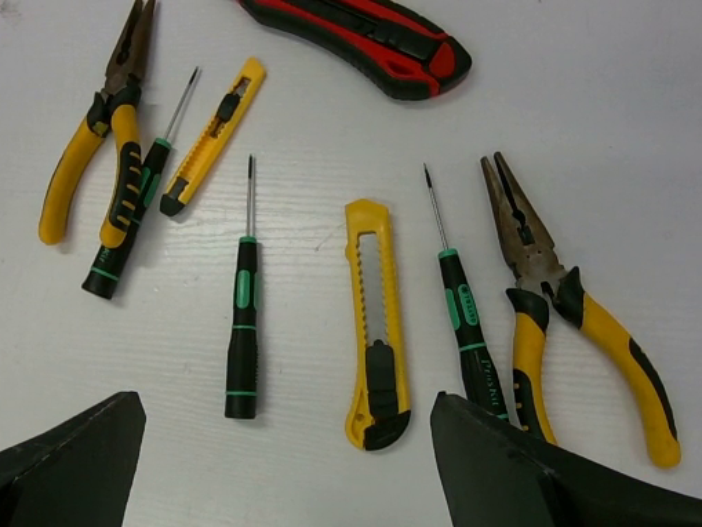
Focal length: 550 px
The yellow utility knife seen at (374,324) doesn't move. Which way, right or left, does the small yellow knife seen at (213,131) need to travel in the image to reach it?
Answer: Right.
From the camera's view, to reach the yellow utility knife seen at (374,324), which way must the black-green screwdriver seen at (243,324) travel horizontally?
Answer: Right.
right or left: where does the black-green screwdriver seen at (243,324) have to go to get to the red-black knife seen at (357,28)?
Answer: Right.
Judging by the image, which way, down or up, should the red-black knife seen at (357,28) go to reach the small yellow knife seen at (213,131)?
Answer: Down.
In the image, does the small yellow knife seen at (213,131) appear up or down from the yellow utility knife seen at (374,324)?
Answer: Up.
